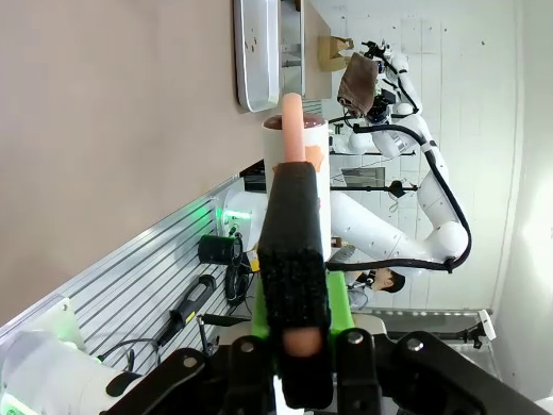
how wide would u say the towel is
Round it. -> About 0.09 meters
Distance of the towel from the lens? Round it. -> About 0.97 meters
